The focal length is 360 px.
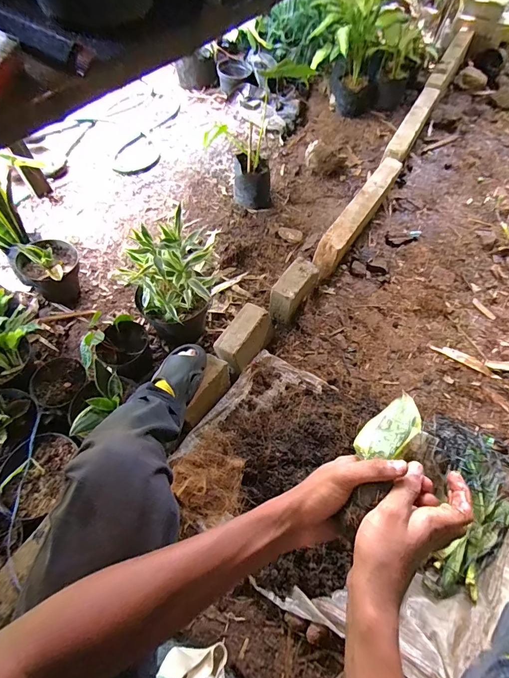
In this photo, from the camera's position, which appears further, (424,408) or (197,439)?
(424,408)

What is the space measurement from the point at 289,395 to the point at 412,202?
1083mm

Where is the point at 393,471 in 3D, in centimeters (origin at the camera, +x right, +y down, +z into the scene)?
(12.9, 12.3, 33.3)

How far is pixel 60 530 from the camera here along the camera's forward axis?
13.57 inches

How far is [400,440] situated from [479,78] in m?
2.496

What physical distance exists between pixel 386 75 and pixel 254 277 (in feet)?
4.914

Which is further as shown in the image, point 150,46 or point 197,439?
point 197,439

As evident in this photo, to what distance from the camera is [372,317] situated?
1240 millimetres

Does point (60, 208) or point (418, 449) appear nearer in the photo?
point (418, 449)

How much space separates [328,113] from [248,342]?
1.742m

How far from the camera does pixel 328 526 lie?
1.198 feet

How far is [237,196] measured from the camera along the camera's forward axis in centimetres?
149.7

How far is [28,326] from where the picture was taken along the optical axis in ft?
3.059

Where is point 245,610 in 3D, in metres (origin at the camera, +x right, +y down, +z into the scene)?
(-0.019, 0.584, 0.774)

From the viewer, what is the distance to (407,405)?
440mm

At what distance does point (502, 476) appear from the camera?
0.875 m

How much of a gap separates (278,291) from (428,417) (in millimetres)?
571

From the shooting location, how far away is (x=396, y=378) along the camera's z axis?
1.109 m

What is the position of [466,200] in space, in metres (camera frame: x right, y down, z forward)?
(0.937, -0.613, 1.568)

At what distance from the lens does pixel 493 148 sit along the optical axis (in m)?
1.754

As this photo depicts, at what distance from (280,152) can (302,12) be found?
0.897m

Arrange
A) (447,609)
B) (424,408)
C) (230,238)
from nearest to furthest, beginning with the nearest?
1. (447,609)
2. (424,408)
3. (230,238)

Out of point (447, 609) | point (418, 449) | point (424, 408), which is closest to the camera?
point (447, 609)
